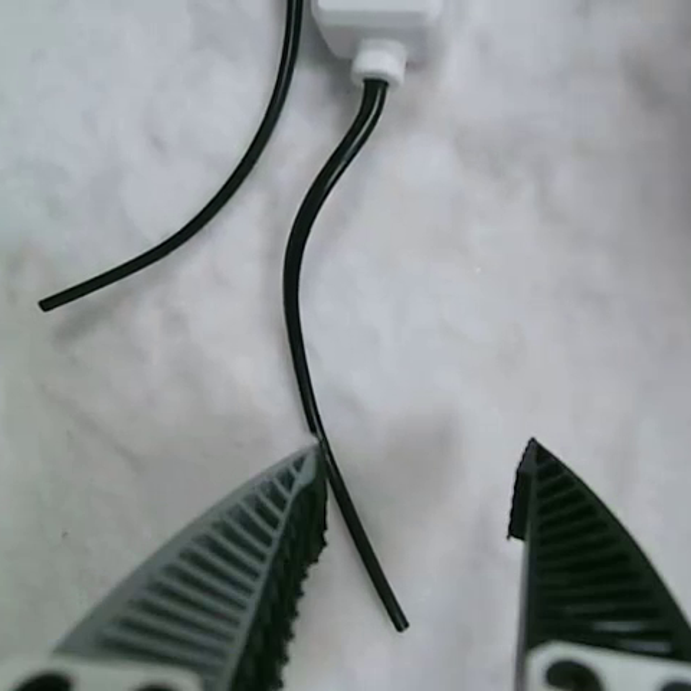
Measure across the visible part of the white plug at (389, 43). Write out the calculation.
True size ≈ 2.1 cm
Edge pixels: (327, 43), (435, 43)
Apparent size = 435 - 327 = 108 px
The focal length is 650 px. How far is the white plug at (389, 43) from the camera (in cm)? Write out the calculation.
Depth = focal length * true size / apparent size = 650 * 2.1 / 108 = 12.6 cm
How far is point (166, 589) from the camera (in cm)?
9.2
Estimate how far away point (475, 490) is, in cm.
13.5
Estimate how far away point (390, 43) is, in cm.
12.8
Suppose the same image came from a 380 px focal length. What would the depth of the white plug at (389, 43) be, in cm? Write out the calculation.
Depth = focal length * true size / apparent size = 380 * 2.1 / 108 = 7.4 cm
